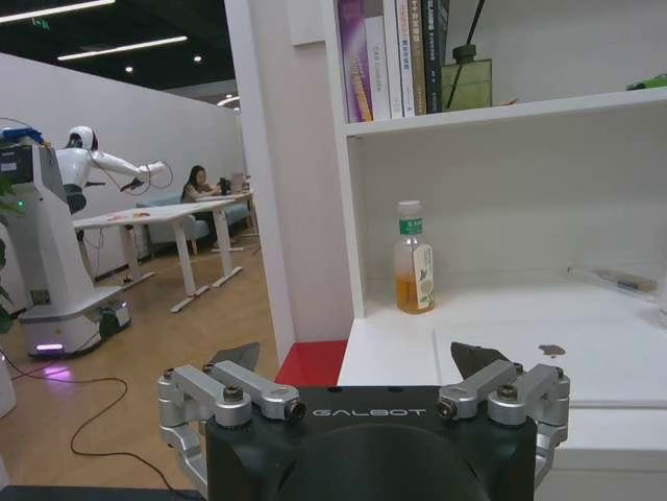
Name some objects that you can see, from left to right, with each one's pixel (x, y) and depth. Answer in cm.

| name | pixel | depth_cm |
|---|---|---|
| white table | [174, 215] | 322.3 |
| blue sofa | [194, 230] | 501.2 |
| book | [351, 17] | 68.2 |
| book | [379, 89] | 70.4 |
| book | [392, 48] | 68.1 |
| book | [408, 111] | 70.3 |
| plastic juice bottle | [413, 257] | 72.2 |
| book | [421, 105] | 69.6 |
| book | [431, 92] | 68.9 |
| green glass diffuser bottle | [467, 82] | 73.2 |
| white table | [612, 346] | 54.9 |

